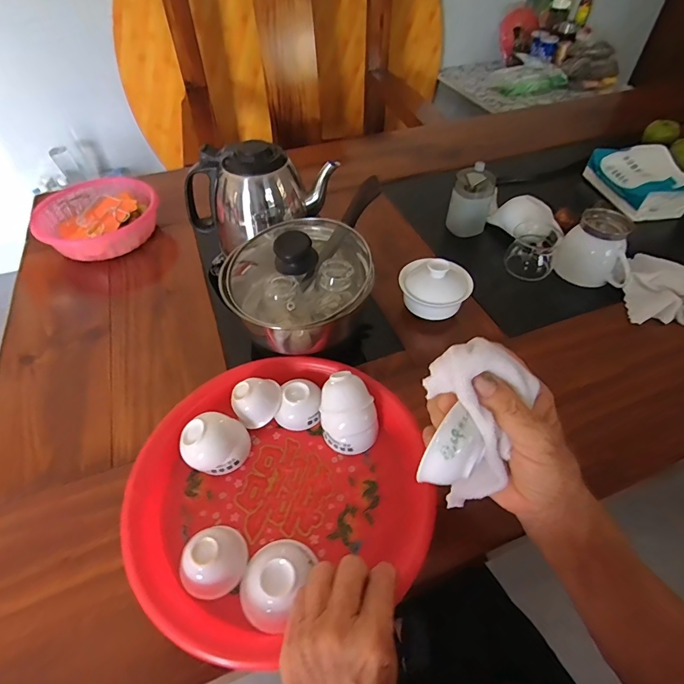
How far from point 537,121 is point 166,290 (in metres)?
0.866

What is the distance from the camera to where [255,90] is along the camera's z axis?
1440 mm

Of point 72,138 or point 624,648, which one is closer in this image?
point 624,648

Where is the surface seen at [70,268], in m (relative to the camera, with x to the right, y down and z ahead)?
(-0.390, -0.106, 0.583)

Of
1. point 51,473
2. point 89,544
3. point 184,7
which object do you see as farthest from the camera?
point 184,7

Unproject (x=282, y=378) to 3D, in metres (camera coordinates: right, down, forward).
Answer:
(-0.062, 0.038, 0.422)

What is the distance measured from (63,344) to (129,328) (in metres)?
0.074

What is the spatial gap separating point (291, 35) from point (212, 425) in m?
1.319

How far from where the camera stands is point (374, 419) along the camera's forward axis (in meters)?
0.396

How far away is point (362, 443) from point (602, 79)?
62.16 inches

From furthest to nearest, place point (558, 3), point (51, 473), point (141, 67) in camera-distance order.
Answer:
1. point (558, 3)
2. point (141, 67)
3. point (51, 473)

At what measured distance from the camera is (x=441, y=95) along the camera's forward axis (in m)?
1.611

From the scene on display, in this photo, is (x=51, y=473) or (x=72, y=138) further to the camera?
(x=72, y=138)

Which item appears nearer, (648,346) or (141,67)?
(648,346)

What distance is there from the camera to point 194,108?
1311mm

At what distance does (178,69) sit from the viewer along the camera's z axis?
126.4 cm

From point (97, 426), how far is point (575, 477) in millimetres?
430

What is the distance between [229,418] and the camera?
1.279 ft

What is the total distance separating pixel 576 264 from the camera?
0.552 metres

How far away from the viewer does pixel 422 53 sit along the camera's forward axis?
1.506m

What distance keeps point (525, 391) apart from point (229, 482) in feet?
0.875

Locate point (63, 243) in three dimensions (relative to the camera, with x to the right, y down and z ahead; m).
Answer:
(-0.391, -0.138, 0.572)

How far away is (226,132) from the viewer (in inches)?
59.36
